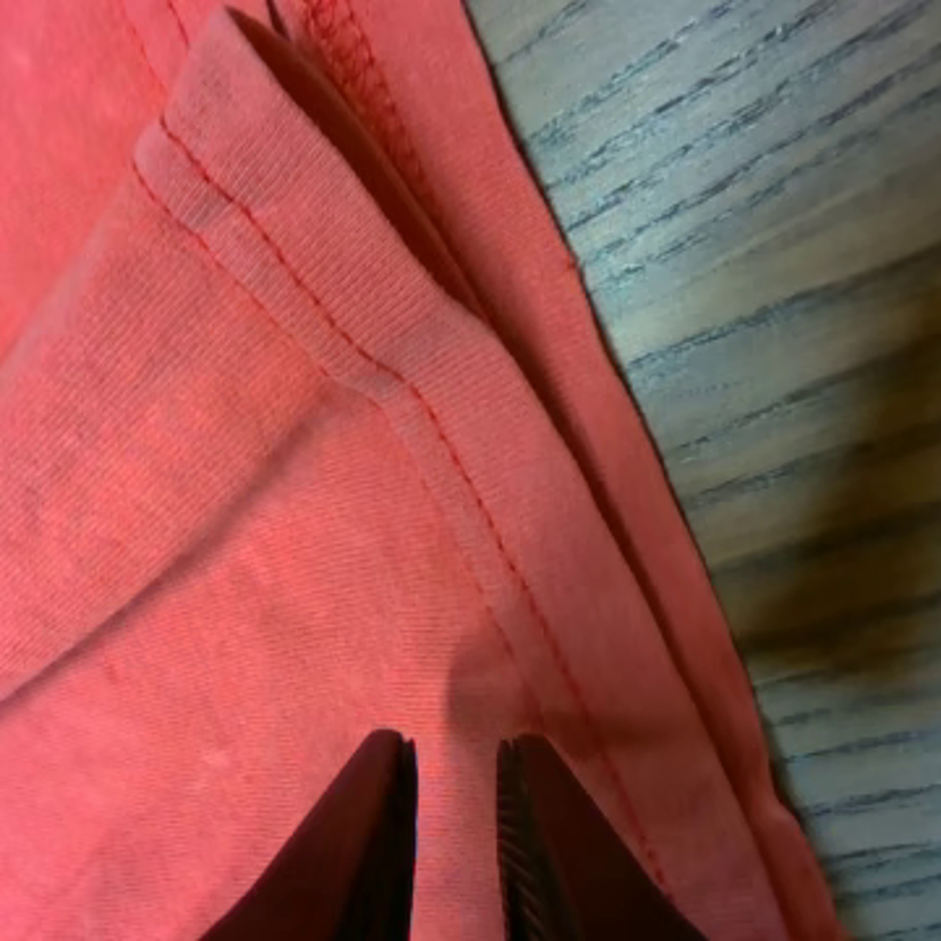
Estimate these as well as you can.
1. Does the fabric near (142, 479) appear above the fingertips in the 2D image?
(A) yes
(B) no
(A)
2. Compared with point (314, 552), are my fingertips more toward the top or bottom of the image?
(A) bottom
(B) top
(A)
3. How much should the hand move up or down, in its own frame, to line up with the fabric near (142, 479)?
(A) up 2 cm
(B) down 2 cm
(A)
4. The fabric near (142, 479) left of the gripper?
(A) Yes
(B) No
(A)
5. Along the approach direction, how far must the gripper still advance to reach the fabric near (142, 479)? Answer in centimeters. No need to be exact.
3 cm
